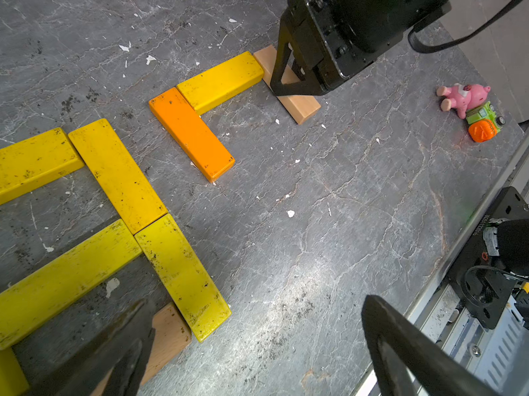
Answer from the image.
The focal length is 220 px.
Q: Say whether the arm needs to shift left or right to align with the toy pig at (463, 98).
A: right
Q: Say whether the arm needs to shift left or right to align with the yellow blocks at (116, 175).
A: left
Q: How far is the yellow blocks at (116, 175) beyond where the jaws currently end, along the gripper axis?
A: 9.7 centimetres
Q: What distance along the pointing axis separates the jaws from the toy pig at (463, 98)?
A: 28.4 centimetres
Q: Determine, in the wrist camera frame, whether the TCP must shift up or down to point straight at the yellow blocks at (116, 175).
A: up
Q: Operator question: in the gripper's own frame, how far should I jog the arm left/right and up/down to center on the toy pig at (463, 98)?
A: right: 30.1 centimetres; up: 5.4 centimetres
